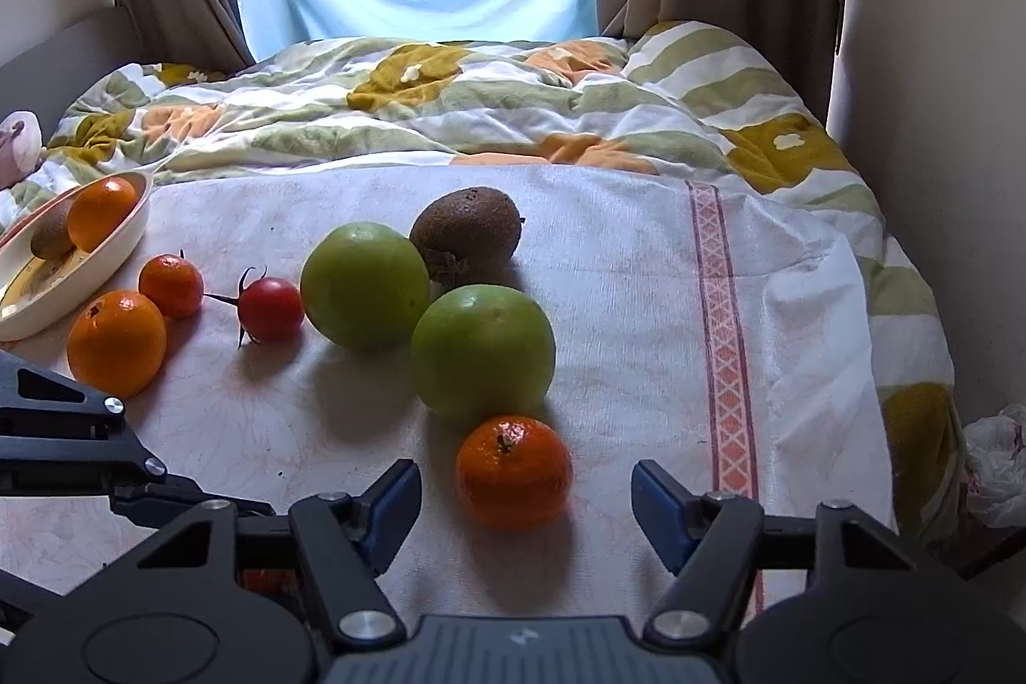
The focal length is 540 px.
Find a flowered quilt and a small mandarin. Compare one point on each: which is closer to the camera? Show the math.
Flowered quilt: pixel (443, 111), depth: about 81.2 cm
Small mandarin: pixel (515, 470), depth: about 15.6 cm
Comparison: 15.6 < 81.2
Closer: small mandarin
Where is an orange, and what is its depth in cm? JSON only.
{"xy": [118, 341], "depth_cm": 19.9}
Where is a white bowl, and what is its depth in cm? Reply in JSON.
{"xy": [111, 258], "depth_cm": 28.1}
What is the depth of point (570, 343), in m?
0.229
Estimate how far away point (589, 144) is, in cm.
73.6
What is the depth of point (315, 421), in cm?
20.7
